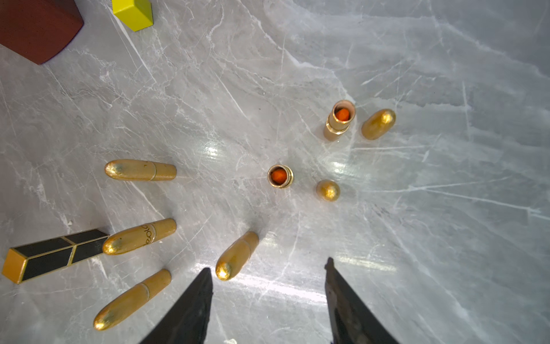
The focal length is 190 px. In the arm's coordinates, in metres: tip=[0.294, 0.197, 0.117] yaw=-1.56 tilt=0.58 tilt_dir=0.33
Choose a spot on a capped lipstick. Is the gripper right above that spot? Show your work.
Capped lipstick: at (236, 254)
Spot straight below the gripper: (290, 229)
Offset right in the image: about -0.037 m
Offset up in the image: about -0.009 m
Image right, in the arm's axes = (cos(yaw), sin(yaw)) = (cos(-1.56), sin(-1.56)) = (0.011, -1.000)
Image up, in the arm's axes = (-sin(yaw), cos(yaw)) = (1.000, 0.011)
Move = offset right * image right + offset up * image up = -0.037 * (0.011, -1.000) + (-0.009) * (1.000, 0.011) = (-0.009, 0.037) m
Goal = tip + move = (0.294, 0.197) + (-0.009, 0.037) = (0.285, 0.234) m
Length of the move = sqrt((-0.009)^2 + 0.037^2) = 0.038 m
Lined up (within 0.02 m)? 0.038 >= 0.02, so no
